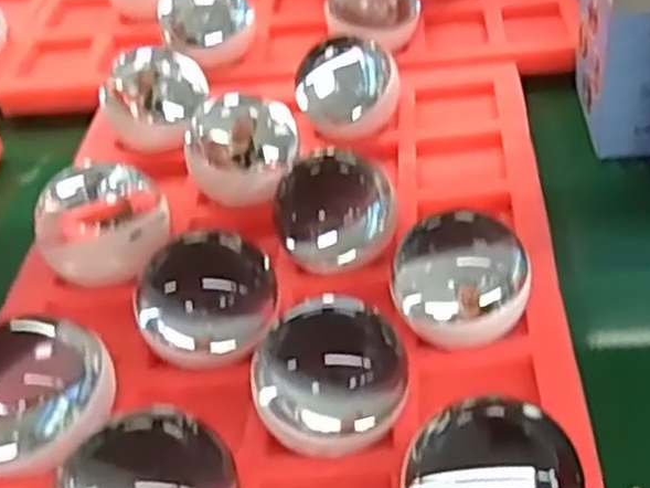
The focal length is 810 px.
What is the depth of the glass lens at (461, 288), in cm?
45.2
